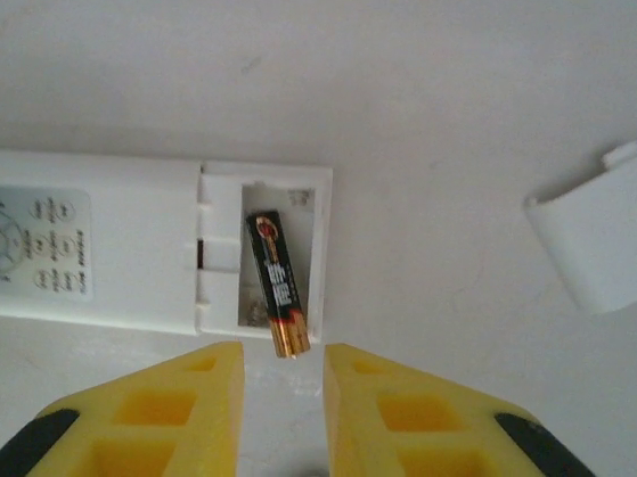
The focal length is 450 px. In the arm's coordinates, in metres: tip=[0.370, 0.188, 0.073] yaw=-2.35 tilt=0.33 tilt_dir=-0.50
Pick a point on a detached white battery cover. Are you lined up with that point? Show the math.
Detached white battery cover: at (594, 244)
Where the gripper would land: (296, 296)
Error right in the picture ≈ 0.088 m
Error up in the picture ≈ 0.016 m
Picture right, in the arm's axes = (cos(yaw), sin(yaw)) = (cos(-2.35), sin(-2.35)) = (-0.703, -0.711)
Picture up, in the arm's axes = (-sin(yaw), cos(yaw)) = (0.711, -0.703)
Move = error right × picture right + error up × picture up = 0.088 × (-0.703, -0.711) + 0.016 × (0.711, -0.703) = (-0.050, -0.074) m
Target = tip + move = (0.370, 0.188) + (-0.050, -0.074) = (0.320, 0.114) m
Length of the move = √((-0.050)² + (-0.074)²) = 0.089 m
Lined up (within 0.02 m)? 0.089 ≥ 0.02, so no
